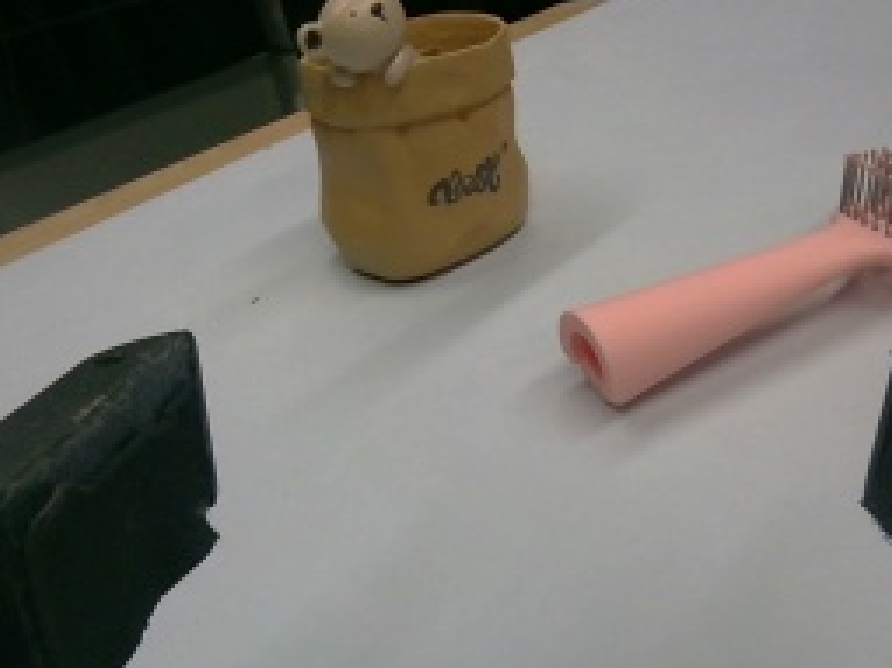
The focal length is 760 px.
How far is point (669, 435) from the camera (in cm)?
20.8
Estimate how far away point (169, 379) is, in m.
0.088
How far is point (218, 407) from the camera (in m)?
0.247
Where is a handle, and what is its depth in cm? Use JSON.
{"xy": [641, 334], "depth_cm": 20.5}
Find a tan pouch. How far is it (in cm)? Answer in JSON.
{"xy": [425, 197], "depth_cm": 27.0}
